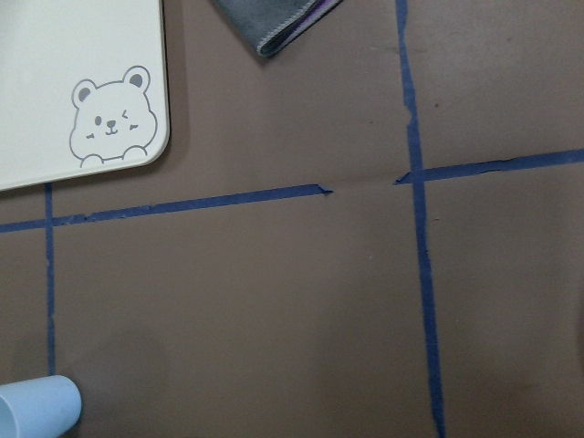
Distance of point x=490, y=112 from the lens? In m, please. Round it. Depth: 0.34 metres.
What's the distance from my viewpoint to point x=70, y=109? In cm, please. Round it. 47 centimetres from the camera.
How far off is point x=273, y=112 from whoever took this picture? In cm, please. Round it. Looks like 40 centimetres.
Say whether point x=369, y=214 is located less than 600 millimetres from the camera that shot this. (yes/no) Yes
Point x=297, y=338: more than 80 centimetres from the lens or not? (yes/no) No
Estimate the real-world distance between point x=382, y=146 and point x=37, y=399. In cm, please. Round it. Just about 39 centimetres.
